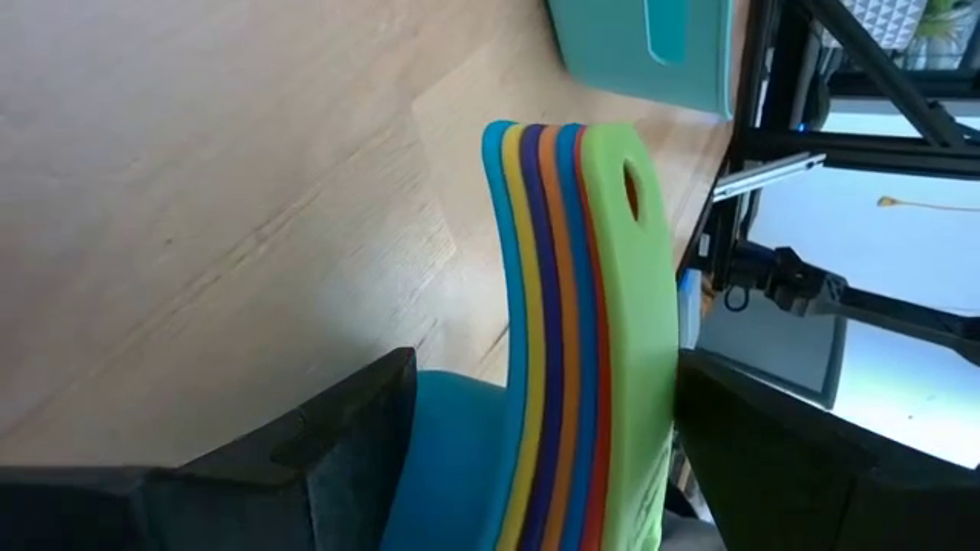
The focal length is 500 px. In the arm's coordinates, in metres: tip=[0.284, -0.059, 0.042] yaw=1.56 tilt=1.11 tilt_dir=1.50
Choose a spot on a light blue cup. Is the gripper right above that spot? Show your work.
Light blue cup: pixel (645, 46)
Going straight down, the gripper lands at: (378, 324)
Gap right in the picture ≈ 0.084 m
Gap up in the picture ≈ 0.067 m
Picture right, in the arm's axes = (cos(yaw), sin(yaw)) = (cos(1.56), sin(1.56)) = (0.011, 1.000)
Picture up, in the arm's axes = (-sin(yaw), cos(yaw)) = (-1.000, 0.011)
Move = gap right · picture right + gap up · picture up = 0.084 · (0.011, 1.000) + 0.067 · (-1.000, 0.011) = (-0.066, 0.085) m
Target = tip + move = (0.284, -0.059) + (-0.066, 0.085) = (0.218, 0.026) m
Length of the move = √((-0.066)² + 0.085²) = 0.108 m
Lined up (within 0.02 m)? 0.108 ≥ 0.02, so no
